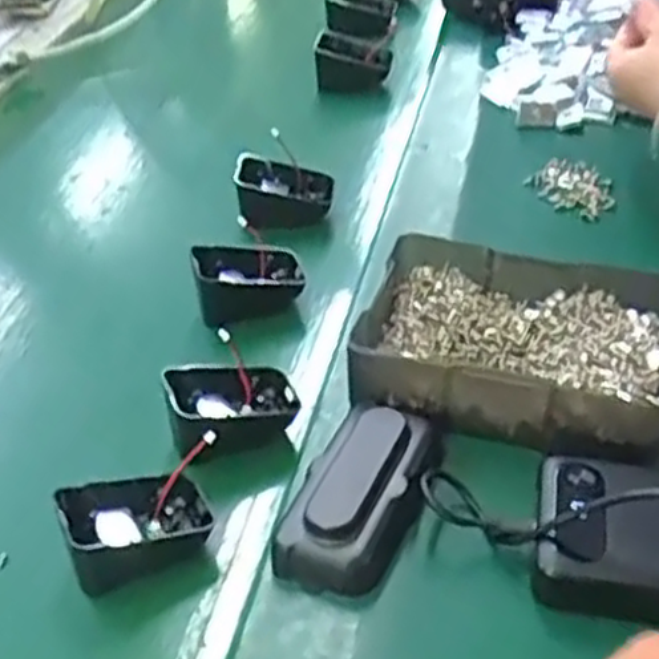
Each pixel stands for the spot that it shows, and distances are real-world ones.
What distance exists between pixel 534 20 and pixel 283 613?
2.182 feet

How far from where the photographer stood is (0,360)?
1.872 ft

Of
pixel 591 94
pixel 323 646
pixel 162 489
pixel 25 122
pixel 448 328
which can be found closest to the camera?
pixel 323 646

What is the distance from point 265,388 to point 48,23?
712 mm

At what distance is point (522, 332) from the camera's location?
52.4 cm

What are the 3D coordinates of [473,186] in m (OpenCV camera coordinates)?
(0.105, -0.104, 0.700)

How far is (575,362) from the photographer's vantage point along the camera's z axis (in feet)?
1.61

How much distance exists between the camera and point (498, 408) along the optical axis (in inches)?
18.41

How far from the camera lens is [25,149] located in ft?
3.10

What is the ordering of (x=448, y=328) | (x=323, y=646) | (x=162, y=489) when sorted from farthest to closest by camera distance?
(x=448, y=328)
(x=162, y=489)
(x=323, y=646)

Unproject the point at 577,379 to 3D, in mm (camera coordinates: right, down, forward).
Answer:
(125, 26, 478)

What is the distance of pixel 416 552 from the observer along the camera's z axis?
0.43m

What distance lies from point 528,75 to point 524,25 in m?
0.09

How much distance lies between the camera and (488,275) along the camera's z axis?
0.55 m

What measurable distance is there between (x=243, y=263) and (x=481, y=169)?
224 millimetres

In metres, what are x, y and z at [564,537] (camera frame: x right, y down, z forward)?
(0.101, 0.090, 0.399)

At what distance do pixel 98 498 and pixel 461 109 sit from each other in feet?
1.65

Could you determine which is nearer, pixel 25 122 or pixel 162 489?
pixel 162 489

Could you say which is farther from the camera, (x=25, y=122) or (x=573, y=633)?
(x=25, y=122)

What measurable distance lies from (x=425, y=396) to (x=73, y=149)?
24.35 inches

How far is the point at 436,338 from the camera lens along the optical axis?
526mm

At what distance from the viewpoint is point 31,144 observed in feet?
3.11
